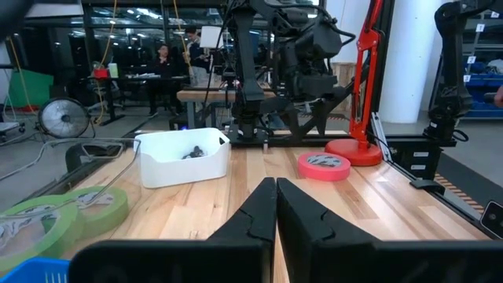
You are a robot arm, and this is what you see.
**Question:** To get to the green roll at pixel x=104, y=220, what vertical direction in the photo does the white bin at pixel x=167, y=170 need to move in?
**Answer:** Down

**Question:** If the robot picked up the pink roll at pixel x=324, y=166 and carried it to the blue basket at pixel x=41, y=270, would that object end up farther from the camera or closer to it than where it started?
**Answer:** Closer

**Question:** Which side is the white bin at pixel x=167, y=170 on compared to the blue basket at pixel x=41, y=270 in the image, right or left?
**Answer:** Right

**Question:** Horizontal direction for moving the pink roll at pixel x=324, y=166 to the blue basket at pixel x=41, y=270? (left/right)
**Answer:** Left

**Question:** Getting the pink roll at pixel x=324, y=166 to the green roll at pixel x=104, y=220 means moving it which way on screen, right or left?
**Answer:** Left

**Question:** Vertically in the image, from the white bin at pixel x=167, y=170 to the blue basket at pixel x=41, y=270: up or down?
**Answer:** Down

